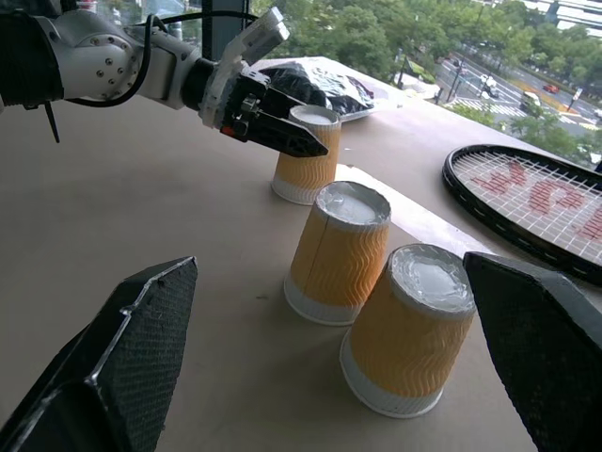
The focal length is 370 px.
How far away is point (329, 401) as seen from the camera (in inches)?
8.67

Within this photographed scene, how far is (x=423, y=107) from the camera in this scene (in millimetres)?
666

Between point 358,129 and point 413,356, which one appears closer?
point 413,356

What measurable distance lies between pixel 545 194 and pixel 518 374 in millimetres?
441

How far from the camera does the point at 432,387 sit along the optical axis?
205 mm

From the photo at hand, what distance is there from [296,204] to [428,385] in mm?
216

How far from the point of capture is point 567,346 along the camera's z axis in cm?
6.3

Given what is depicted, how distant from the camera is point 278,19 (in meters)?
0.293

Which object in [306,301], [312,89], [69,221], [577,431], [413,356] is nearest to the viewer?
[577,431]

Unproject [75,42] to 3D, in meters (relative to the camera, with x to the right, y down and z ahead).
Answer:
(-0.159, -0.133, 0.266)

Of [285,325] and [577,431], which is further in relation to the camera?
[285,325]

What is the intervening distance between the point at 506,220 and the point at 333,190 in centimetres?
21.5

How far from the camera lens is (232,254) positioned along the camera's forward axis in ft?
1.010

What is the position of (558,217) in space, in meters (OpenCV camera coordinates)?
(0.282, -0.009, 0.396)

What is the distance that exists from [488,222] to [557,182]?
0.161m

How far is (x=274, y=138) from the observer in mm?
317

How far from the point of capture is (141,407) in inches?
2.67

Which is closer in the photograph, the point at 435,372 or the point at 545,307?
the point at 545,307

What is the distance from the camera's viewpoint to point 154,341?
74 mm

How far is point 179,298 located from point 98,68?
0.266 meters

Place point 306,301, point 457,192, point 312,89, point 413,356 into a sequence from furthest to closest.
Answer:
point 312,89
point 457,192
point 306,301
point 413,356

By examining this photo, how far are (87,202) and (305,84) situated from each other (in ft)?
1.147

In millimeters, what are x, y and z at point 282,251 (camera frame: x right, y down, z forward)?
(-11, 22, 319)
